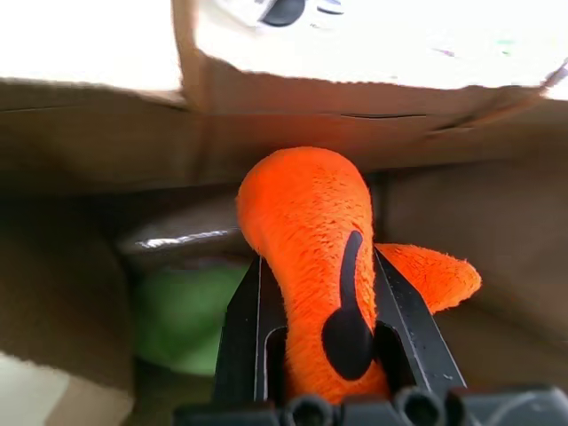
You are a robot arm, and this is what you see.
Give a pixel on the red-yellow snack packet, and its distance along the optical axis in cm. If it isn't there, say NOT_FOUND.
NOT_FOUND
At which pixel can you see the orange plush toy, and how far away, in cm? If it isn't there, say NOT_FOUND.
x=306, y=221, 6.8 cm
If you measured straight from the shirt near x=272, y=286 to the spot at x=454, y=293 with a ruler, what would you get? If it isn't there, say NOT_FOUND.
NOT_FOUND
